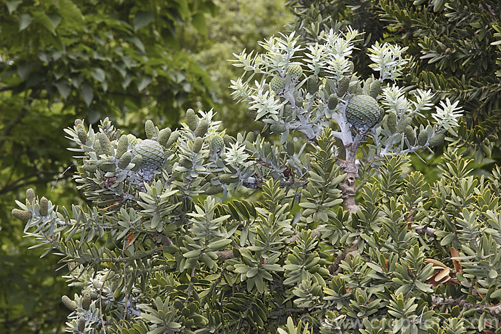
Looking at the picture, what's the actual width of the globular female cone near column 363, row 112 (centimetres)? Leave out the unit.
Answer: 6.5
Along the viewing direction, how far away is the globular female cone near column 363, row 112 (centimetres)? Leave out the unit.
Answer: 136.6
